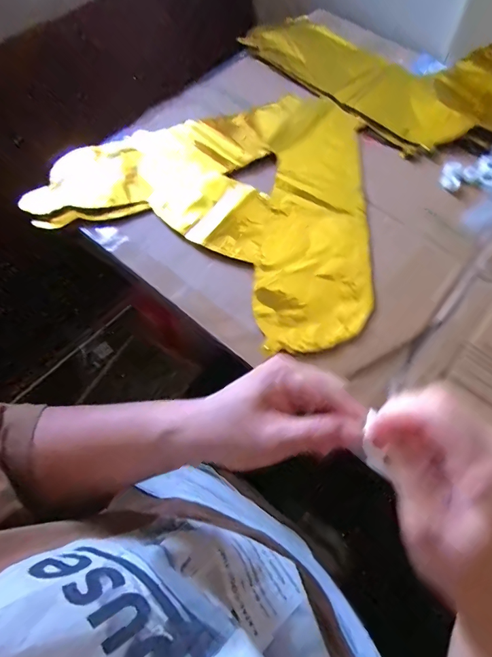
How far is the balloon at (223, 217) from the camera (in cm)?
47.3
